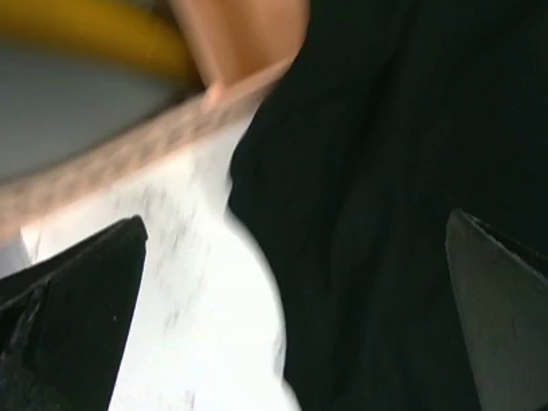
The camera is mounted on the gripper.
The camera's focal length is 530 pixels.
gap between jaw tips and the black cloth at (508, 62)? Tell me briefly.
The Euclidean distance from the gripper fingertips to the black cloth at (508, 62) is 215 mm.
